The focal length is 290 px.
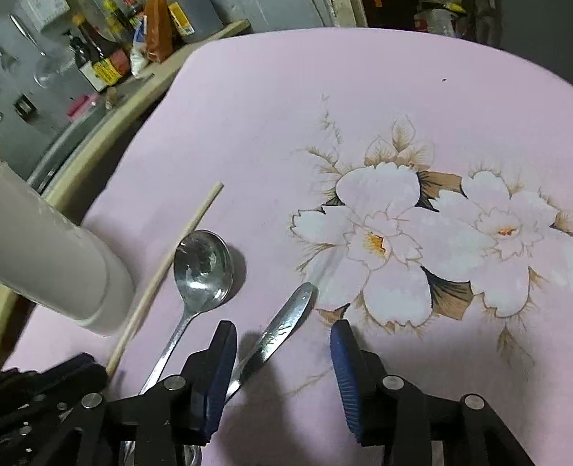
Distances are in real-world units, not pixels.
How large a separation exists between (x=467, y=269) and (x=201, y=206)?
0.560 ft

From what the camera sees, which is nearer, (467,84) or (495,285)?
(495,285)

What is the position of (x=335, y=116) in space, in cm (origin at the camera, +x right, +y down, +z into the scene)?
(3.8, -8.9, 20.5)

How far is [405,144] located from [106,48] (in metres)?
0.785

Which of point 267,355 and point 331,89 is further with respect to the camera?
point 331,89

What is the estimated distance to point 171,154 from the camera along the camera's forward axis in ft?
0.818

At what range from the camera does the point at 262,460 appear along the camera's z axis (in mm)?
92

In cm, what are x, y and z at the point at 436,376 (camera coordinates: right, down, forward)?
(6.2, 5.6, 9.4)

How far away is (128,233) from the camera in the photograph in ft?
0.697

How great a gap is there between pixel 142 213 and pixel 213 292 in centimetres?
12.4

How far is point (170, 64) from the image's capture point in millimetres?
483

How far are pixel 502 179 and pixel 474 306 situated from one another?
8.3 centimetres

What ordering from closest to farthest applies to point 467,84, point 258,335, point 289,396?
point 289,396
point 258,335
point 467,84

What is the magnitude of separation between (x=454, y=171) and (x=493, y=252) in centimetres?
5.7

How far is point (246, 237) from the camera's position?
6.61 inches

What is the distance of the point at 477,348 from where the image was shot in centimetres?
9.3

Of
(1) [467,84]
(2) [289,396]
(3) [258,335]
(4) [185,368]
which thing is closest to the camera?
(4) [185,368]

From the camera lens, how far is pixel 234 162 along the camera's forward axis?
8.30 inches

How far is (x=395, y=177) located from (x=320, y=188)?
4.6cm

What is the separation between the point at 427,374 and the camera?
0.096 metres

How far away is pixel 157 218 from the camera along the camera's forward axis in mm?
207

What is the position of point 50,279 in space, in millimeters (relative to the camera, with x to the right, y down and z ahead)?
(-137, 24, 123)

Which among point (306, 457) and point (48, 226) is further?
point (48, 226)
